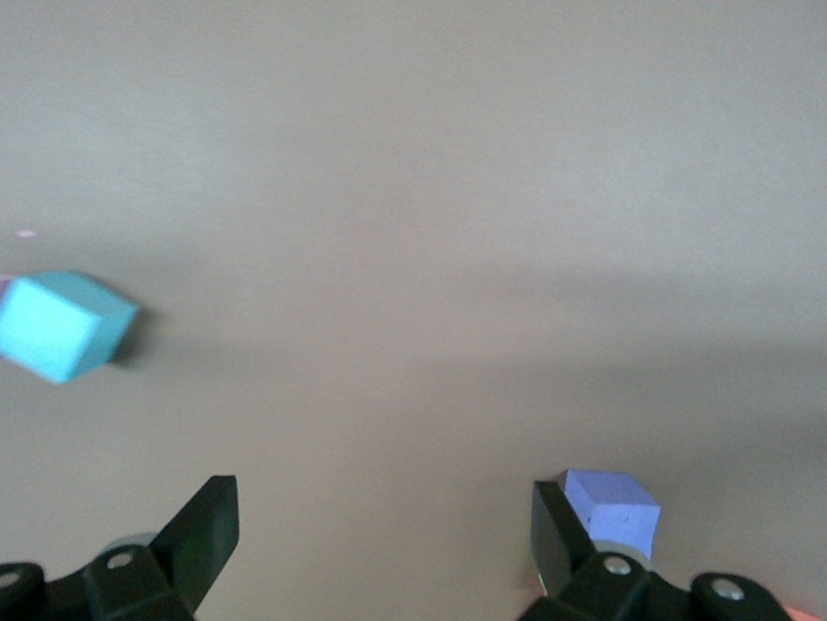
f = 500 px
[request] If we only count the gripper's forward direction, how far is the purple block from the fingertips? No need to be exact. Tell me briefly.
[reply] 249 mm in the pointing direction.
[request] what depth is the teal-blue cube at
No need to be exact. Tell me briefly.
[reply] Roughly 358 mm.
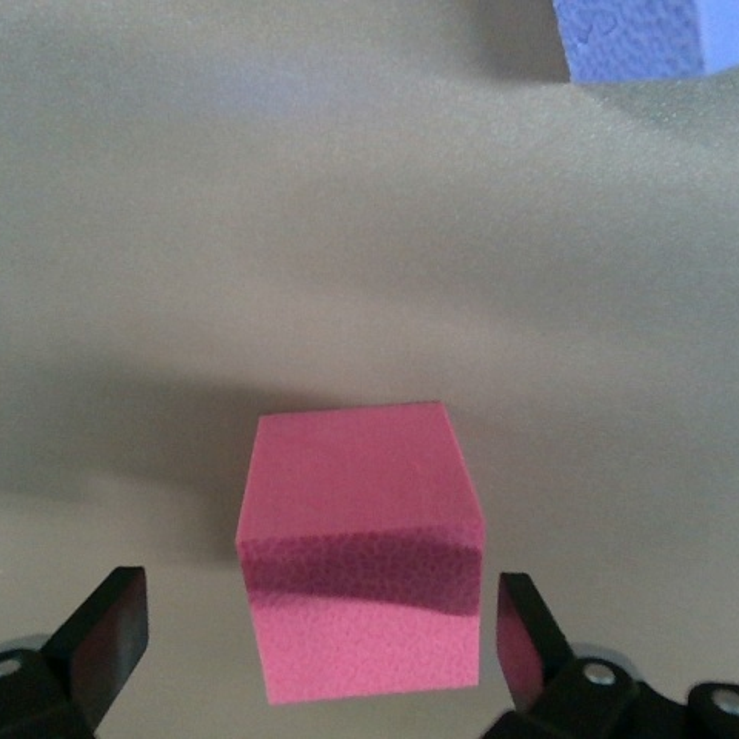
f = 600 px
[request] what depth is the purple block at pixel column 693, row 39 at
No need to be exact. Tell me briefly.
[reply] Roughly 104 mm.
